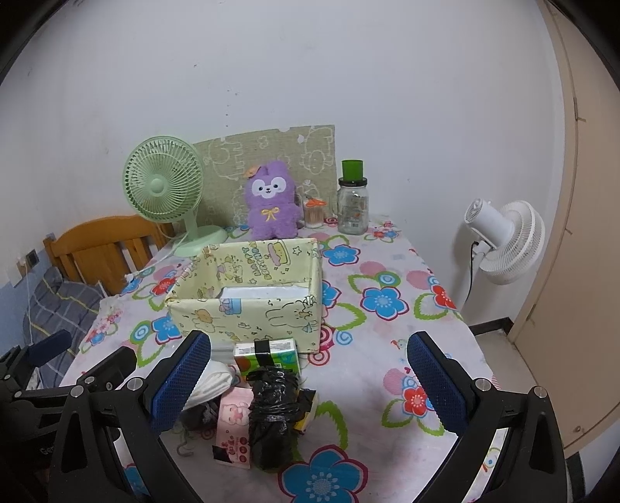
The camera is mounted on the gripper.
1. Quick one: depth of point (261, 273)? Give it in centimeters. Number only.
41.0
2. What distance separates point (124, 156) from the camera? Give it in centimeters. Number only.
58.7
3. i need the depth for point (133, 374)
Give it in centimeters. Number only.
27.0
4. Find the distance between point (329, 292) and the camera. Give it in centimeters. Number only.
41.8
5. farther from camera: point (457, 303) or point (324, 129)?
point (457, 303)
